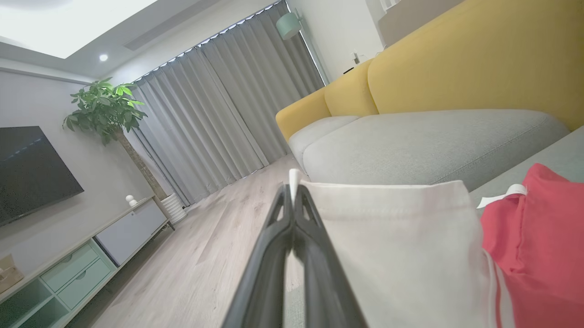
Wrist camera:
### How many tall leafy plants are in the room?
One

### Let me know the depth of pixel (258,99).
3.37m

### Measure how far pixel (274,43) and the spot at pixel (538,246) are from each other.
3.65m

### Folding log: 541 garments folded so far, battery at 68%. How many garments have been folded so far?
So far, 541 garments have been folded.

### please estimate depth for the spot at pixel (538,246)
0.19m

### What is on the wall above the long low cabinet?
A dark flat-screen TV

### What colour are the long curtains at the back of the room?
The curtains are grey.

